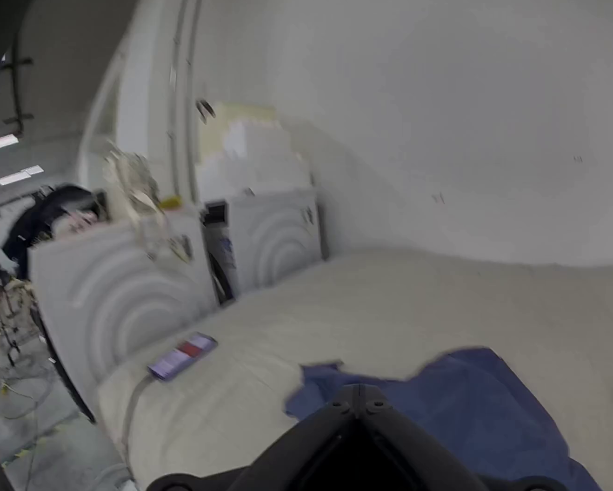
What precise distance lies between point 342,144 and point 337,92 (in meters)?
0.295

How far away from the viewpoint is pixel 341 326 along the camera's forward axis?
0.577m

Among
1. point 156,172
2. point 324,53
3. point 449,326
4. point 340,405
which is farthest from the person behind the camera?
point 156,172

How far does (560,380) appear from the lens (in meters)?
0.250

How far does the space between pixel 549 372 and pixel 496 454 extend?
217 millimetres

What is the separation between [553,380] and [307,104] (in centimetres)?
157.8

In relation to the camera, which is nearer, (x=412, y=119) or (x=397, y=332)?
(x=397, y=332)

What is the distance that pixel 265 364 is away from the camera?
0.469 metres

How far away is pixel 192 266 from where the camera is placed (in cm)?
75.4

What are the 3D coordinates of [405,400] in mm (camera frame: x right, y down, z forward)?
(127, 210, 298)

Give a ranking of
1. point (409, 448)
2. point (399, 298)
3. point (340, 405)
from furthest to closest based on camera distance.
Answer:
point (399, 298), point (340, 405), point (409, 448)

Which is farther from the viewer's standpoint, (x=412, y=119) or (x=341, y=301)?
(x=412, y=119)

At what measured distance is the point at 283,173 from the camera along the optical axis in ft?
4.087

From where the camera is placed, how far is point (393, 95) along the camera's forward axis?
1092 millimetres

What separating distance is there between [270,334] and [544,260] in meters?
1.137

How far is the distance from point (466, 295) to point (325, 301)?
39.6 centimetres

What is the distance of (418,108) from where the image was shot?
1037 millimetres

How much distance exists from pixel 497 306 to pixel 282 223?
0.890 m

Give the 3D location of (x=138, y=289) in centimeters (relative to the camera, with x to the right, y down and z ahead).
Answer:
(-44.1, 10.0, 60.3)

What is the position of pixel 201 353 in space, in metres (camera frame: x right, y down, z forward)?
(-0.234, 0.221, 0.512)

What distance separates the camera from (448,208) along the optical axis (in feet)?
3.487

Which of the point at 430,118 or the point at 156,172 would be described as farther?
the point at 156,172

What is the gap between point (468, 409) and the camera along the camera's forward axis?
0.253 m
